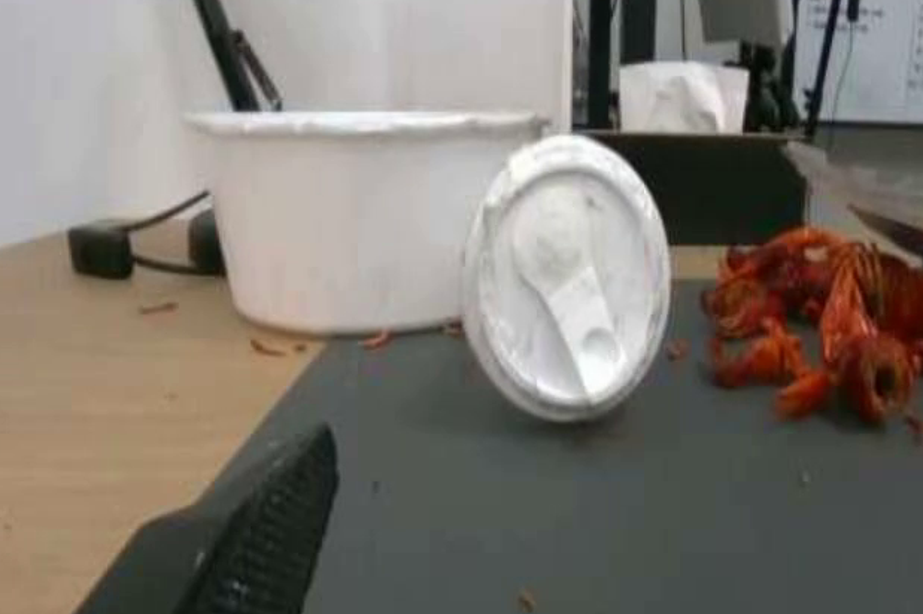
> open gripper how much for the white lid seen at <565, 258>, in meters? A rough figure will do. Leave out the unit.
0.08
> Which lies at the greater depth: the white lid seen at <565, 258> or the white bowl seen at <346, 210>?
white bowl
